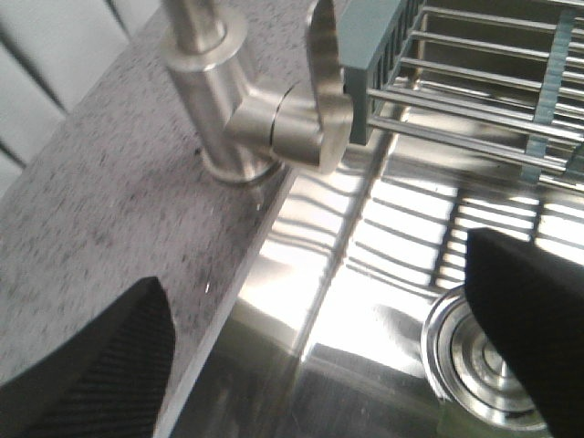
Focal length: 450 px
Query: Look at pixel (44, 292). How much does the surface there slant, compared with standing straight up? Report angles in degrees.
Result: Approximately 90°
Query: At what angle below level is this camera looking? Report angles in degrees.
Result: Approximately 60°
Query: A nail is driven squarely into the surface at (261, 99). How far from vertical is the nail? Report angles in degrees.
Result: Approximately 23°
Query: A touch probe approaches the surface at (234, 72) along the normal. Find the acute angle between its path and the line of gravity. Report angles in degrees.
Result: Approximately 85°
